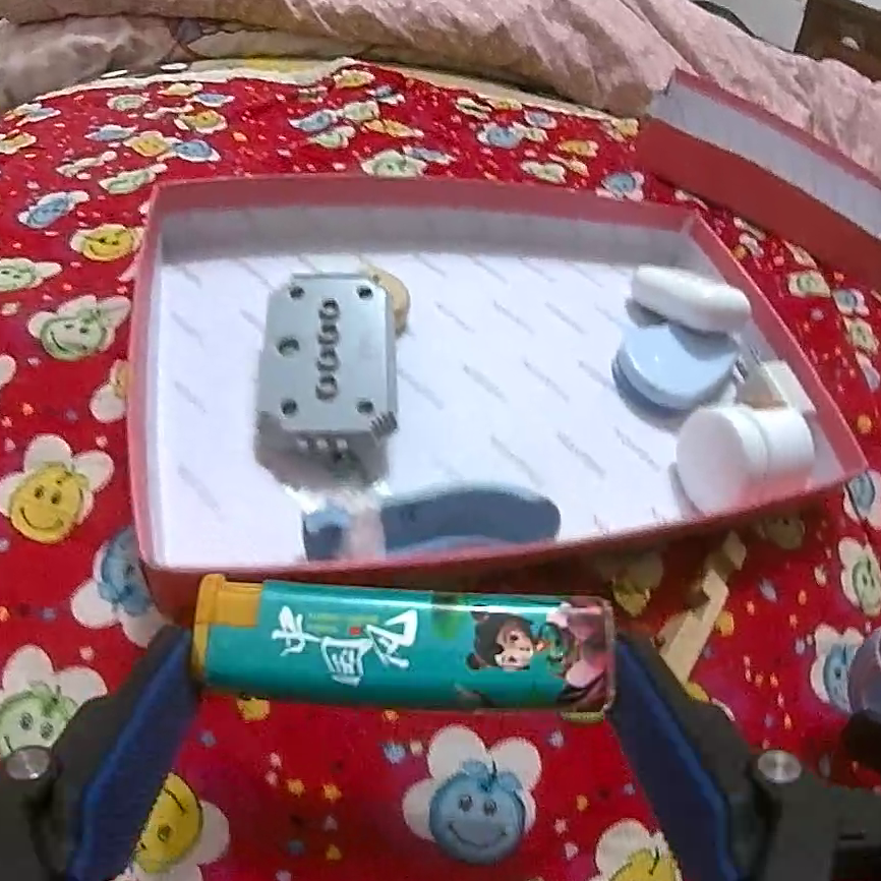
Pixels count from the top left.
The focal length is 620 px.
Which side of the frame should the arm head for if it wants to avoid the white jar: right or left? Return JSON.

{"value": "left"}

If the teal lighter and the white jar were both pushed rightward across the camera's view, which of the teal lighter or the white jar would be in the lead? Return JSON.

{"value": "the white jar"}

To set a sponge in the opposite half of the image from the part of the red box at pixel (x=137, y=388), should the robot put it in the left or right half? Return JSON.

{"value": "right"}

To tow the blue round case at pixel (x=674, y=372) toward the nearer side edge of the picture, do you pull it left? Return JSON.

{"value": "no"}

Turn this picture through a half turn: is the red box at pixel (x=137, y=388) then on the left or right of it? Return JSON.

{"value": "right"}

